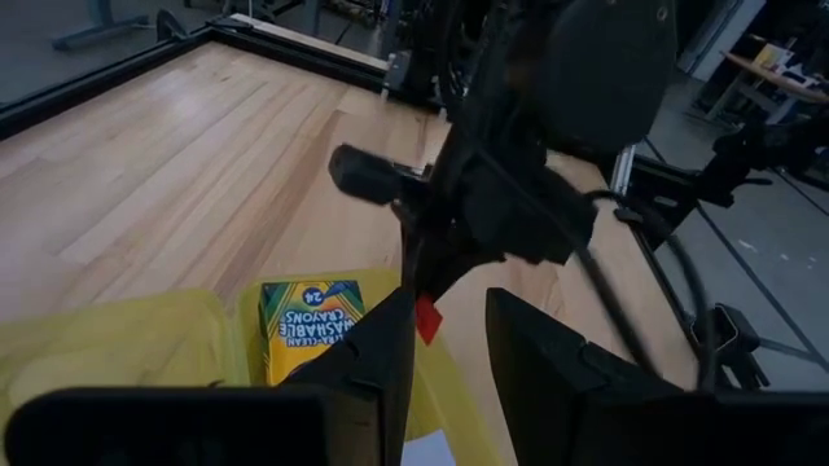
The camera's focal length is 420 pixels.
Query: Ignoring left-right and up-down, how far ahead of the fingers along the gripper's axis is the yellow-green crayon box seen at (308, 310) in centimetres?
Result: 16 cm
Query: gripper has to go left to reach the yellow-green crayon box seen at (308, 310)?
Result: yes
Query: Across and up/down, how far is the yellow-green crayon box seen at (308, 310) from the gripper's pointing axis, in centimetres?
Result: left 9 cm, then down 9 cm
